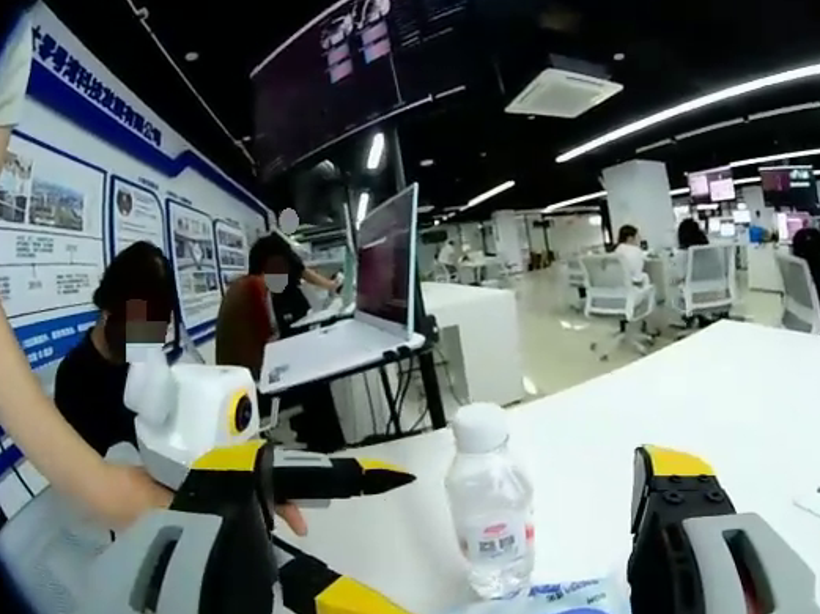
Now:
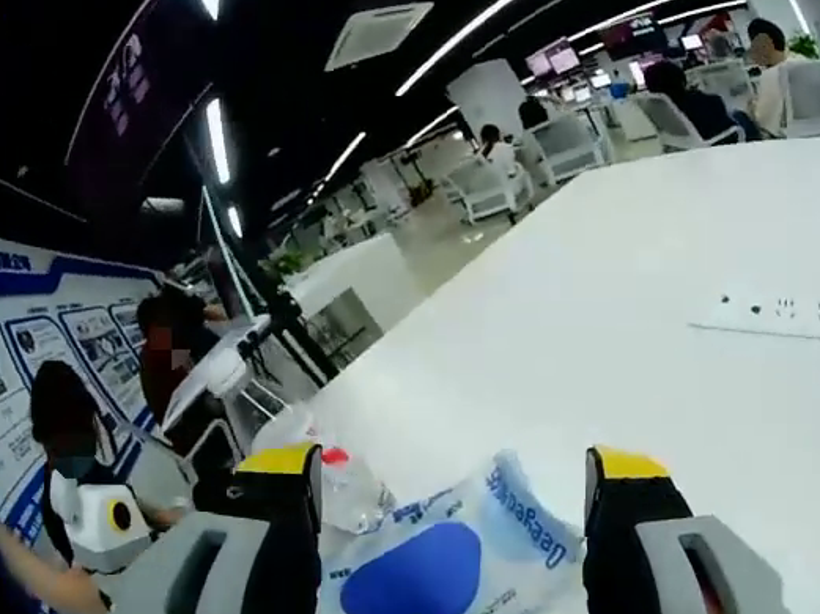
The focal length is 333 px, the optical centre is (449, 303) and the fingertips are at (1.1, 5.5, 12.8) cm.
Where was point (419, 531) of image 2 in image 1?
[557, 611]
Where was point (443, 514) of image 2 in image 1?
[583, 600]
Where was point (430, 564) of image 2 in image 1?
out of view
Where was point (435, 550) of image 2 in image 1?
out of view
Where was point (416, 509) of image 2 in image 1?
[556, 590]
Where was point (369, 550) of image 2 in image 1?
out of view
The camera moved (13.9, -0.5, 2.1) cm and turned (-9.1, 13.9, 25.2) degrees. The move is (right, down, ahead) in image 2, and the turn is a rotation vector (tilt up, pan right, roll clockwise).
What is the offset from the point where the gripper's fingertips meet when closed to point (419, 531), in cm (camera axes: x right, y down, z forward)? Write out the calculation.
Match in image 1: (557, 611)
Lens distortion: too large to triangulate
Depth ≈ 19.0 cm
Right of the camera ≈ -2.1 cm
Down from the camera ≈ 15.7 cm
From the fingertips = (right, down, depth) - fingertips = (-2.1, 15.7, 19.0) - (1.1, 5.5, 12.8) = (-3.2, 10.2, 6.2) cm
Between the fingers? no
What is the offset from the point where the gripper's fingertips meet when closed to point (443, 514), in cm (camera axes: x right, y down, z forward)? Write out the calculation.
Match in image 1: (583, 600)
Lens distortion: too large to triangulate
Depth ≈ 19.5 cm
Right of the camera ≈ -0.4 cm
Down from the camera ≈ 14.4 cm
From the fingertips = (right, down, depth) - fingertips = (-0.4, 14.4, 19.5) - (1.1, 5.5, 12.8) = (-1.5, 8.9, 6.7) cm
Between the fingers? no
